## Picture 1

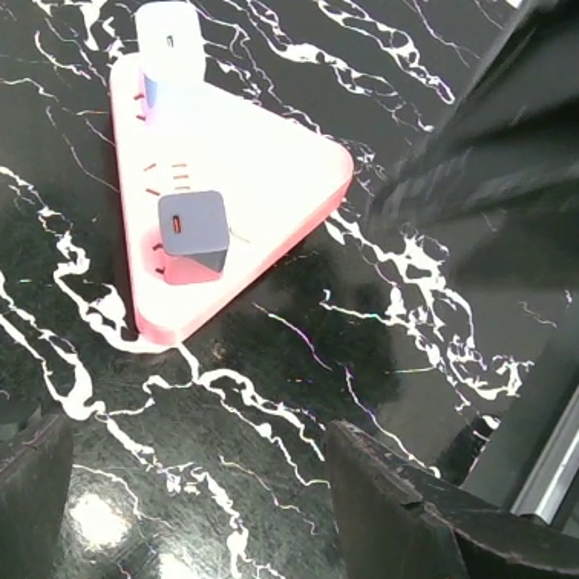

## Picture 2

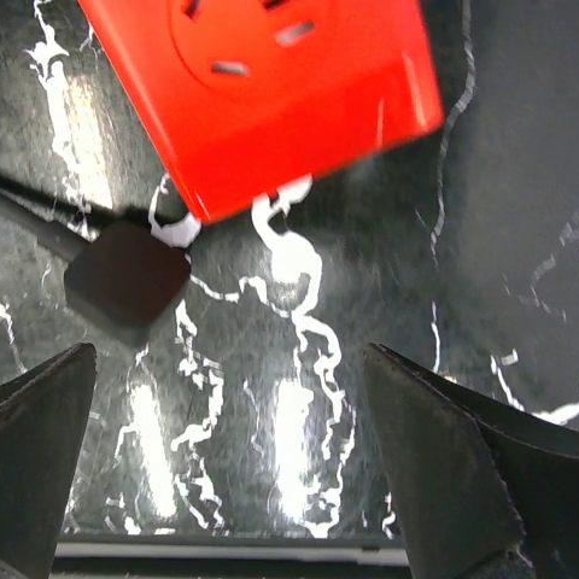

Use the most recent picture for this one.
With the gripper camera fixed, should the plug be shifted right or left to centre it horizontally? right
